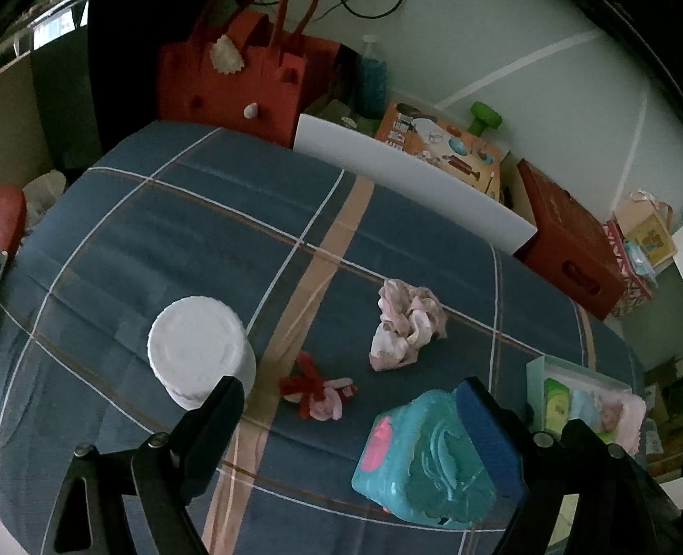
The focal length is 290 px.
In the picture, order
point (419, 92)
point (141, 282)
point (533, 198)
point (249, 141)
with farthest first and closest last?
point (419, 92) → point (533, 198) → point (249, 141) → point (141, 282)

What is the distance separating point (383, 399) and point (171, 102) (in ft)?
1.818

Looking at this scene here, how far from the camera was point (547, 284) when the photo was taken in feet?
1.281

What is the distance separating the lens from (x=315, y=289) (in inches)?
10.38

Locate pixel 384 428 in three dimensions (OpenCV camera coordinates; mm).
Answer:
(28, 99, 174)

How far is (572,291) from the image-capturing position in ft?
1.575

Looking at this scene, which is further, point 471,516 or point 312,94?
point 312,94

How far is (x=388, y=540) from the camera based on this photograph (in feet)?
0.514

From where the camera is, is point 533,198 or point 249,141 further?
point 533,198

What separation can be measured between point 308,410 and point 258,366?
0.174 feet

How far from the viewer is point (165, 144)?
32.0 centimetres

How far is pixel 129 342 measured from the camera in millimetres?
188

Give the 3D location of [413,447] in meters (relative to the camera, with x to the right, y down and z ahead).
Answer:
(0.038, 0.089, 0.133)

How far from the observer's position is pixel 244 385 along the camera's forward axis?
14.3cm

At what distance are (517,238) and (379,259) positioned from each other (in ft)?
0.902

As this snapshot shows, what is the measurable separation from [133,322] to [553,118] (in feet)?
2.695

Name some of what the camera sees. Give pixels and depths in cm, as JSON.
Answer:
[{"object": "plaid bedspread", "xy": [169, 240], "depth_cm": 24.2}, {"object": "teal wipes pack", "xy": [426, 469], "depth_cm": 12.5}]

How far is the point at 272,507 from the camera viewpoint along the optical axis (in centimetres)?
15.7
